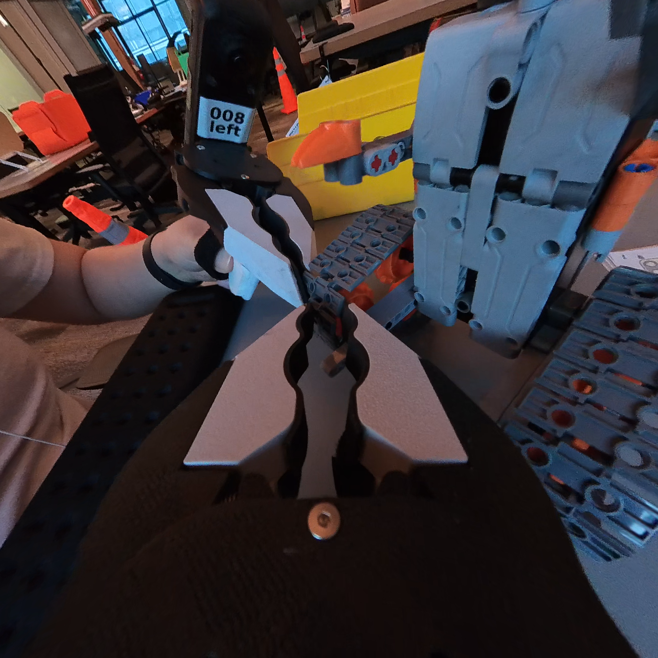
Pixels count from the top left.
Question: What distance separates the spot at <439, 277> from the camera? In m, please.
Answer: 0.126 meters

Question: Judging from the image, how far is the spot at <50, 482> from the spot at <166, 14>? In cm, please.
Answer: 767.1 centimeters

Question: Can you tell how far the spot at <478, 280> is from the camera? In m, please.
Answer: 0.111 meters

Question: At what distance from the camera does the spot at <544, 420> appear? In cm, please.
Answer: 8.6 centimeters

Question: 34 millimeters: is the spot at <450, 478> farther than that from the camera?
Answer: Yes

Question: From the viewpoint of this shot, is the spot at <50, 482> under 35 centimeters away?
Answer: Yes

